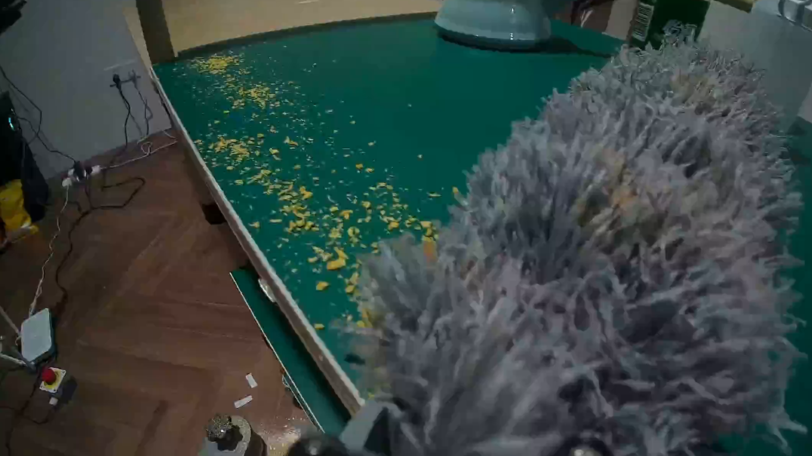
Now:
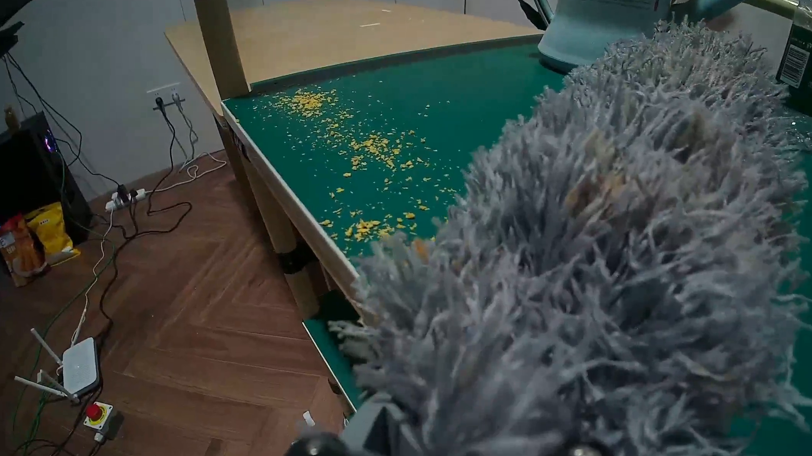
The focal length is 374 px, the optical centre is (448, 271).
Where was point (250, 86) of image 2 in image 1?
[177, 54]
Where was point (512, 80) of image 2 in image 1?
[401, 46]
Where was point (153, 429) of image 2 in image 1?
[104, 392]
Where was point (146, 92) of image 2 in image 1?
[103, 70]
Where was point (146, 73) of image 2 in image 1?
[104, 51]
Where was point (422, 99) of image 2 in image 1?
[313, 59]
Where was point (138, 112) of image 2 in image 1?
[94, 89]
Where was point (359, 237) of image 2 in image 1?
[219, 150]
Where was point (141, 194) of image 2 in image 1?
[96, 170]
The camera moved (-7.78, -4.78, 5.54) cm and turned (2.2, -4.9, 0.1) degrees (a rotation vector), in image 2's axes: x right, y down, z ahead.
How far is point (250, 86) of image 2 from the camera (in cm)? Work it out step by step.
Match in image 1: (177, 54)
Lens distortion: too large to triangulate
Depth ≈ 33.3 cm
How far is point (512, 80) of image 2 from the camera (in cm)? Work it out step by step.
Match in image 1: (401, 46)
Lens distortion: too large to triangulate
Depth ≈ 34.3 cm
